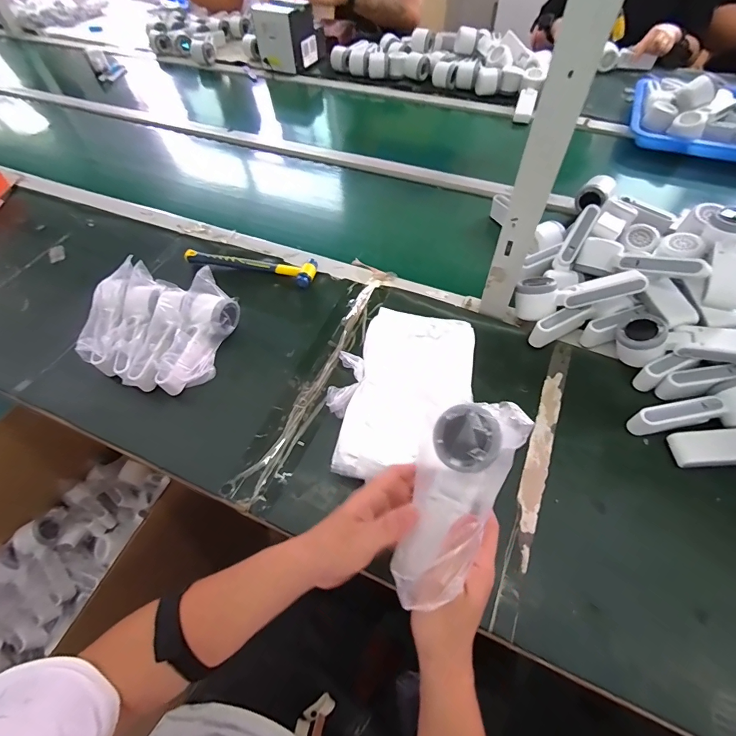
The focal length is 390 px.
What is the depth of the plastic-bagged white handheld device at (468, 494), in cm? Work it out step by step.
Opposite edges: (492, 404), (404, 609)
Actual size across the view ≈ 19.0 cm
Size in the image = √((492 - 404)² + (609 - 404)²) = 223 px
Distance = focal length · actual size / size in the image = 390 · 19.0 / 223 = 33.2 cm
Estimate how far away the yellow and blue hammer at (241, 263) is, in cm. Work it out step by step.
Opposite edges: (187, 260), (317, 271)
Actual size across the view ≈ 23.7 cm
Size in the image = √((317 - 187)² + (271 - 260)²) = 130 px
Distance = focal length · actual size / size in the image = 390 · 23.7 / 130 = 71.1 cm
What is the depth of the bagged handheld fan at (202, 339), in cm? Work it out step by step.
Opposite edges: (211, 270), (158, 387)
Actual size across the view ≈ 19.4 cm
Size in the image = √((211 - 158)² + (387 - 270)²) = 128 px
Distance = focal length · actual size / size in the image = 390 · 19.4 / 128 = 59.1 cm
